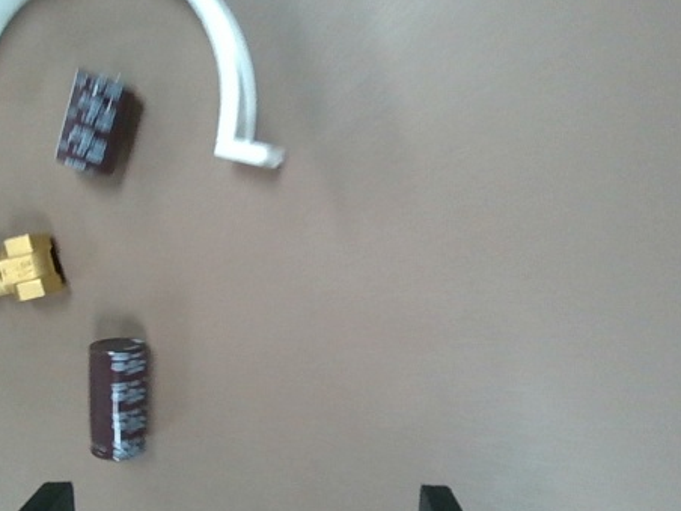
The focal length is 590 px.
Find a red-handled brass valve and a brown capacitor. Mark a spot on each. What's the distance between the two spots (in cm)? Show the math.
Red-handled brass valve: at (23, 270), depth ~ 31.1 cm
Brown capacitor: at (119, 364), depth ~ 30.5 cm
Gap in the image plane ~ 7.3 cm
Depth gap = 31.1 - 30.5 = 0.6 cm
Straight-line distance = sqrt(gap in the image plane**2 + depth gap**2) = sqrt(7.3**2 + 0.6**2) = 7.3 cm
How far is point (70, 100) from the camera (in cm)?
28.9
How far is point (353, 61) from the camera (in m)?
0.285
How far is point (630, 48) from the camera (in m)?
0.261
